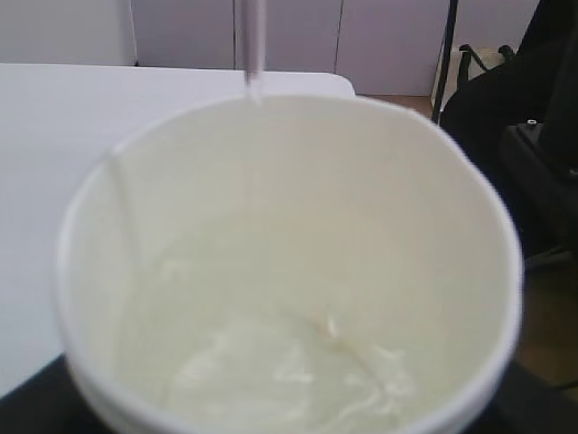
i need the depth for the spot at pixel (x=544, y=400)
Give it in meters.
0.081 m
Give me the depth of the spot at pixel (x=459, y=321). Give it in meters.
0.098 m
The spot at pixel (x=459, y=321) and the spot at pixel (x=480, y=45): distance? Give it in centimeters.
174.7 cm
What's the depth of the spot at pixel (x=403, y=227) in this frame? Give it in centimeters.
11.9 cm
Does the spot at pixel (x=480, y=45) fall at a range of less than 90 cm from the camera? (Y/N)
N
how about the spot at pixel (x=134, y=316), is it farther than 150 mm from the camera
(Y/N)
N
